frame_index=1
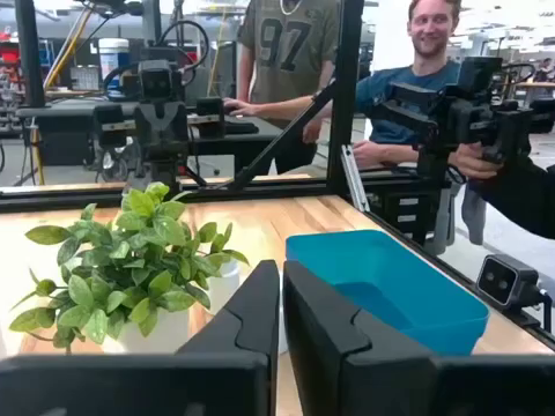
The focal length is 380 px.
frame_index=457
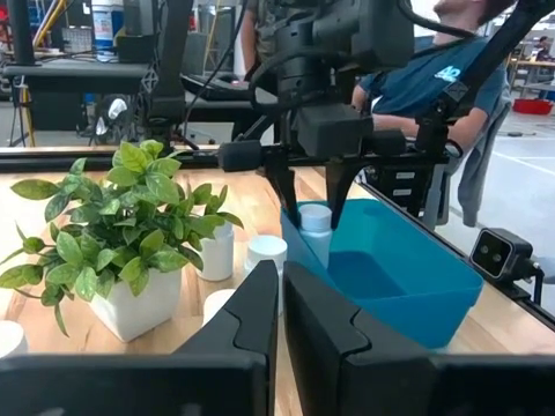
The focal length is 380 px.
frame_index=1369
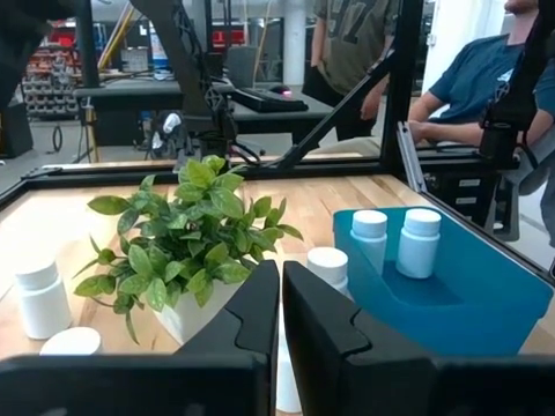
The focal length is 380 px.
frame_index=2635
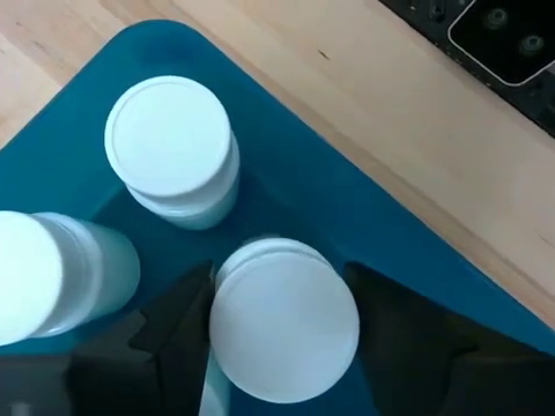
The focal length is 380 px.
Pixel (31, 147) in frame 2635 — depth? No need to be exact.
From where the picture was taken, pixel (31, 147) in frame 2635 is about 11 cm away.

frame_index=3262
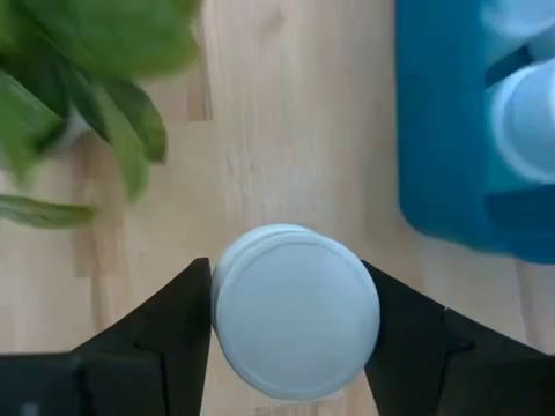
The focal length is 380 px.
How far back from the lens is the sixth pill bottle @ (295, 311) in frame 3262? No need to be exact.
The sixth pill bottle @ (295, 311) in frame 3262 sits 8 cm from the camera.

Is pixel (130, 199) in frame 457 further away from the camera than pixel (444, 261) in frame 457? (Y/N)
N

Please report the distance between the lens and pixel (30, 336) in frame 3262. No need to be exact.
Pixel (30, 336) in frame 3262 is at a depth of 15 cm.

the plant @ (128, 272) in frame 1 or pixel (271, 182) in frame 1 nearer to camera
Of the plant @ (128, 272) in frame 1 and pixel (271, 182) in frame 1, the camera is closer to the plant @ (128, 272) in frame 1.

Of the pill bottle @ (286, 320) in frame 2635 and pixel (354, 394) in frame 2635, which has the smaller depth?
Between the pill bottle @ (286, 320) in frame 2635 and pixel (354, 394) in frame 2635, the one more in the foreground is the pill bottle @ (286, 320) in frame 2635.

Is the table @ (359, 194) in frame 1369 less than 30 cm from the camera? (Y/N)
N

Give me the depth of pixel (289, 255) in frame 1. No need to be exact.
The z-distance from the camera to pixel (289, 255) in frame 1 is 46 cm.

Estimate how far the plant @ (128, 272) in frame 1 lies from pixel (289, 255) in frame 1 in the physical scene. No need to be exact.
Between pixel (289, 255) in frame 1 and the plant @ (128, 272) in frame 1, the distance is 23 cm.

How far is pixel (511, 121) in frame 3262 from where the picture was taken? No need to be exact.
The depth of pixel (511, 121) in frame 3262 is 12 cm.

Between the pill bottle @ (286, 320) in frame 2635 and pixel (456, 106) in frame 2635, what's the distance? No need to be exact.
The 3D distance between the pill bottle @ (286, 320) in frame 2635 and pixel (456, 106) in frame 2635 comes to 16 cm.

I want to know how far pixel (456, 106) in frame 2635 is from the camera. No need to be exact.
The estimated depth of pixel (456, 106) in frame 2635 from the camera is 19 cm.

